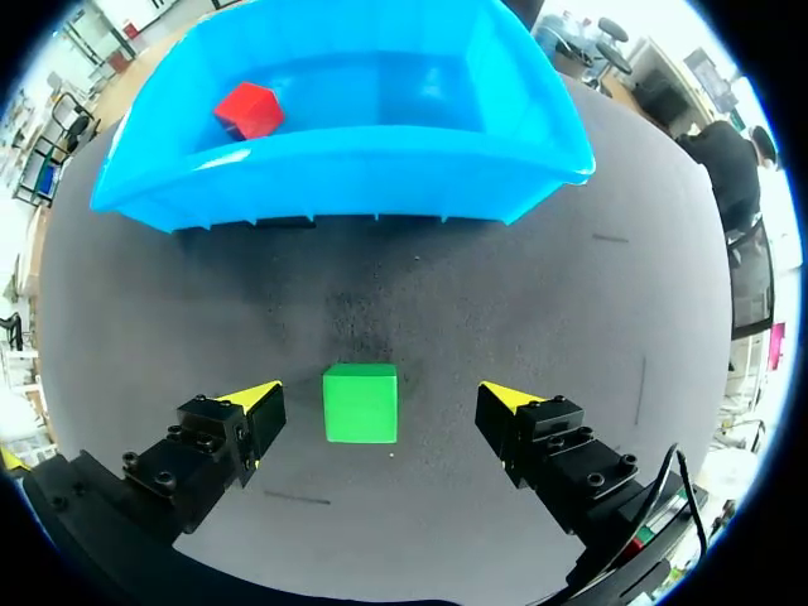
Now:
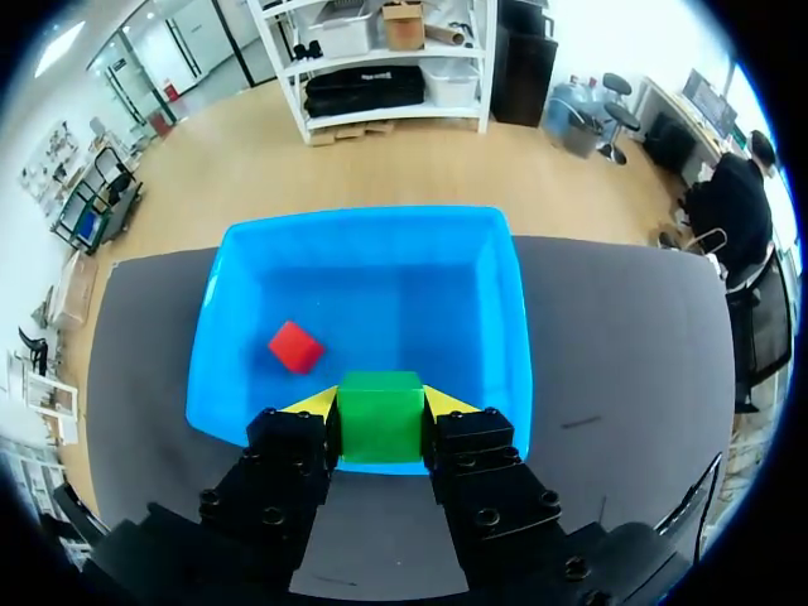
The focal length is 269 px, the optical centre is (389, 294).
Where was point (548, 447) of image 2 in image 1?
[579, 258]
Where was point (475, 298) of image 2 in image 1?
[467, 82]
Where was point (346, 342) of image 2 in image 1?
[311, 113]
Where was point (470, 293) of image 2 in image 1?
[461, 78]
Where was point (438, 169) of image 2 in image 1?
hidden
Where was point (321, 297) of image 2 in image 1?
[285, 82]
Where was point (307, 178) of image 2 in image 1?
hidden
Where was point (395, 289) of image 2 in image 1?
[374, 69]
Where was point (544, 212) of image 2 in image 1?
hidden
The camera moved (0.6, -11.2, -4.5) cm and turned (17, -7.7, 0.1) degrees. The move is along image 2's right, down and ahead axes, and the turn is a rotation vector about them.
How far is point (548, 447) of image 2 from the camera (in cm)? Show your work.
Match in image 1: (579, 258)
Lens distortion: too large to triangulate
Depth ≈ 16.7 cm
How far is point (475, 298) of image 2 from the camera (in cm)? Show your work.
Match in image 1: (467, 82)
Lens distortion: too large to triangulate
Depth ≈ 22.1 cm
